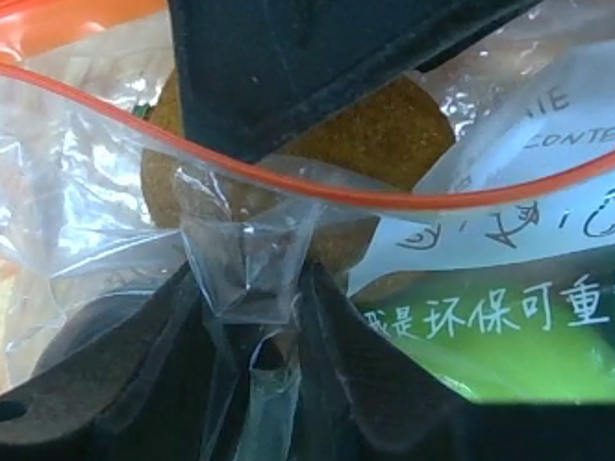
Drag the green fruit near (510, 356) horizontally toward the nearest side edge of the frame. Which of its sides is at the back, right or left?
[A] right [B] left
B
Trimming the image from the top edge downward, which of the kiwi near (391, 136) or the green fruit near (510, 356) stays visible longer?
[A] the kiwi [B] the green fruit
B
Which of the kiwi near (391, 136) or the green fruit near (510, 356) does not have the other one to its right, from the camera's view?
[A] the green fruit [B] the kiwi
A
